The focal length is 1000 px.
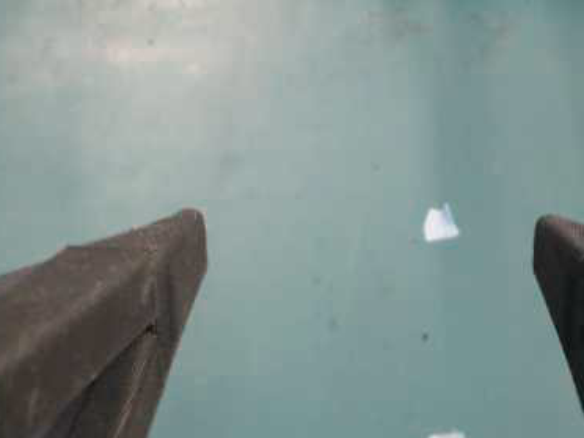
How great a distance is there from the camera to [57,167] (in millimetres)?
301

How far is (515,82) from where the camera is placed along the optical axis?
0.309 m

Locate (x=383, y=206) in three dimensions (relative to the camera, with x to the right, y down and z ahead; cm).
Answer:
(2.6, -0.4, 28.4)

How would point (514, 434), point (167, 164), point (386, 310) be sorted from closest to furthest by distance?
point (514, 434) < point (386, 310) < point (167, 164)

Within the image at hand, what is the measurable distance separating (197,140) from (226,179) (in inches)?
0.72

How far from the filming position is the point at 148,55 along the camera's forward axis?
326mm

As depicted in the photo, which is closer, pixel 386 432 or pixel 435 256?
pixel 386 432

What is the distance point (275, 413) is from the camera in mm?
249

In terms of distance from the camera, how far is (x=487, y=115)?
0.989ft

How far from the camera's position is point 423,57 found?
31.8 cm

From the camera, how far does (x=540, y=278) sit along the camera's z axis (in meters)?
0.159

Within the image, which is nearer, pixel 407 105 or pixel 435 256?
pixel 435 256

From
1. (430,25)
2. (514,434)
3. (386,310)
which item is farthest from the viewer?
(430,25)

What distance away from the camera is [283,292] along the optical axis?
0.884 feet

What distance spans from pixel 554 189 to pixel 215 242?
98 mm

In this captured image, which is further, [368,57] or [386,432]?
[368,57]

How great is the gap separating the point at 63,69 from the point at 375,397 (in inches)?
6.02

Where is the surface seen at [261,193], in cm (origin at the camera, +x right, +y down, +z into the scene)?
(-0.9, -0.7, 29.0)

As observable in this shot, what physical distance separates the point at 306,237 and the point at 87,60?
0.103 metres

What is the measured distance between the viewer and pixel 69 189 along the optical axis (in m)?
0.296

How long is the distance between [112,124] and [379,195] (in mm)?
86

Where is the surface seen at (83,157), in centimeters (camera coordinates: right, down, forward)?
(-6.2, -1.8, 30.2)

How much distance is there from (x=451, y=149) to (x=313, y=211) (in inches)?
1.82
